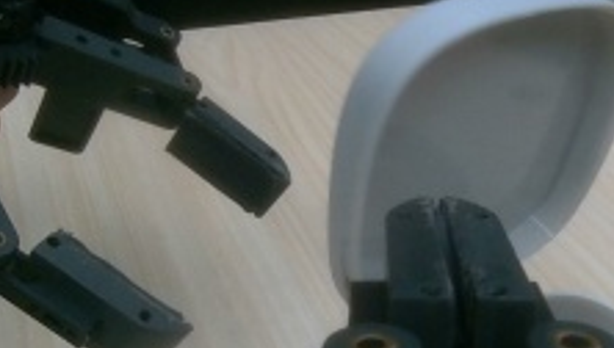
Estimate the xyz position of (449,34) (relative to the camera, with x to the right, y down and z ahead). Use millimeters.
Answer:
(24, -23, 99)

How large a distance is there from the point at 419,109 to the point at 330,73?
0.324 m

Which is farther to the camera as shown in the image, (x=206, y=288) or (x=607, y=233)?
(x=607, y=233)

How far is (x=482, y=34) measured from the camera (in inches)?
3.98

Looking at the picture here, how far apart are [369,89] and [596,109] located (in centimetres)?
7.0

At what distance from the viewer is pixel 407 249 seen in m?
0.087

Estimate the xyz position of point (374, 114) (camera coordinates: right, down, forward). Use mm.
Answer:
(12, -10, 103)

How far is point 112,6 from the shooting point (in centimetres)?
20.4

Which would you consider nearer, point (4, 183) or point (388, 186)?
point (388, 186)

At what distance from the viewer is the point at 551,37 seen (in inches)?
4.41

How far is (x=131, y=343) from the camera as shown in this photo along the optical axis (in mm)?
149

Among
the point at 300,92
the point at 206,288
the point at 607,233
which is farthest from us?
the point at 300,92

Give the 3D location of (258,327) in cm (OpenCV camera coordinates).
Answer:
(-2.0, 6.7, 26.3)

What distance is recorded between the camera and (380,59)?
4.09 inches

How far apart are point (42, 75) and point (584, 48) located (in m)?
0.154

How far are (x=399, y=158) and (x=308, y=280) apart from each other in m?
0.190

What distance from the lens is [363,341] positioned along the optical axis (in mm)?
70

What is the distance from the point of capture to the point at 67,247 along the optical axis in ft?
0.486

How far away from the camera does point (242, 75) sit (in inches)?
16.28

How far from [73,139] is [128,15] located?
45 millimetres

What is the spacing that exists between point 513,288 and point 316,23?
1.397 ft

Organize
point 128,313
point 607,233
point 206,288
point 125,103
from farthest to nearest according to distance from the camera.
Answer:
point 607,233
point 206,288
point 125,103
point 128,313
